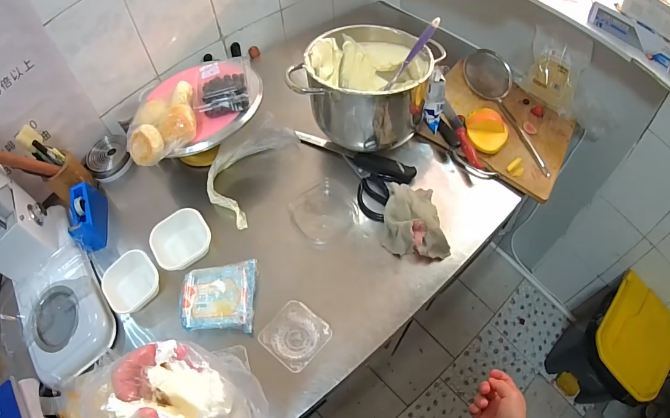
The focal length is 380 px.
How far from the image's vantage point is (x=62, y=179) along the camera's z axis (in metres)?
0.675

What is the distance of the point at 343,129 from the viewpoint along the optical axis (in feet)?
2.375

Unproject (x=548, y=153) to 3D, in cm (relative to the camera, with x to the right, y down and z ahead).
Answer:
(48.9, -13.7, 76.2)

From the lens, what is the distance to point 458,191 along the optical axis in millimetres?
771

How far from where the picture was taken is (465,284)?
4.563 feet

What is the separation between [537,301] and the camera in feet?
4.467

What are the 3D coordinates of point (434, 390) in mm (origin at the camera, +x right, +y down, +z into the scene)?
(363, 633, 1198)

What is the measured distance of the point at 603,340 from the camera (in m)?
0.840

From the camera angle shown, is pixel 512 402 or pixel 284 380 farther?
pixel 284 380

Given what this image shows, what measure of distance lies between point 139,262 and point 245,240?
0.215m

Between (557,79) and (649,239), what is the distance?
563 mm

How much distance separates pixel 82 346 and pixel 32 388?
14.7 centimetres

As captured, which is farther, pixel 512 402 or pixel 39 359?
pixel 39 359

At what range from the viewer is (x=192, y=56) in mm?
881

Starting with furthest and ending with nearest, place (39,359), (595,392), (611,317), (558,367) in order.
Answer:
(558,367) → (595,392) → (611,317) → (39,359)

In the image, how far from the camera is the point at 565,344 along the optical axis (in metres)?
1.209

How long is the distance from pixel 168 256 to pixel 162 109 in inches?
11.09

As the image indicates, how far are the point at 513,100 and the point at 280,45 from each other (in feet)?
2.265

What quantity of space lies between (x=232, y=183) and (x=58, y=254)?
0.409 metres

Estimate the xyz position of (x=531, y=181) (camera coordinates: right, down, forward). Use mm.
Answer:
(418, -68, 727)

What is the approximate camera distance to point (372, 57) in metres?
0.763

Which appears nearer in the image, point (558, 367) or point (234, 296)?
point (234, 296)

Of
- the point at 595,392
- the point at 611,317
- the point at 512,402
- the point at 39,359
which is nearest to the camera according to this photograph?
the point at 512,402
